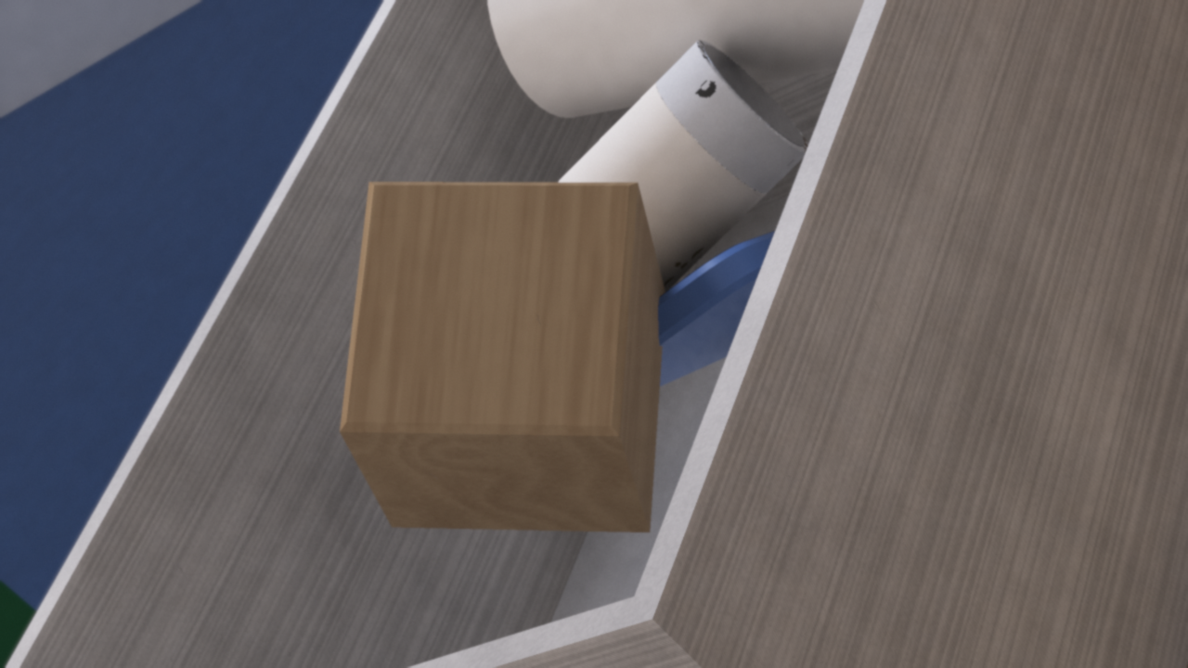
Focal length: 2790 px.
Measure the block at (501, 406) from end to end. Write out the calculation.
Actual size ≈ 7.2 cm
Edges: (499, 529), (506, 182)
Apparent size = √((506 - 499)² + (529 - 182)²) = 347 px
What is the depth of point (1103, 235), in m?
0.542
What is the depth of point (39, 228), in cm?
449.7
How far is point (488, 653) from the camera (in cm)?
43.9
